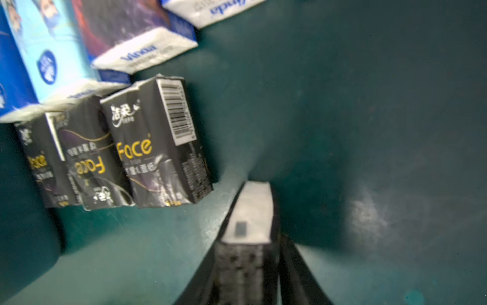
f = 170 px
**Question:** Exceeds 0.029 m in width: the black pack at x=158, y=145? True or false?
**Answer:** True

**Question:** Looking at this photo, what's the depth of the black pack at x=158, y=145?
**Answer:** 8.6 cm

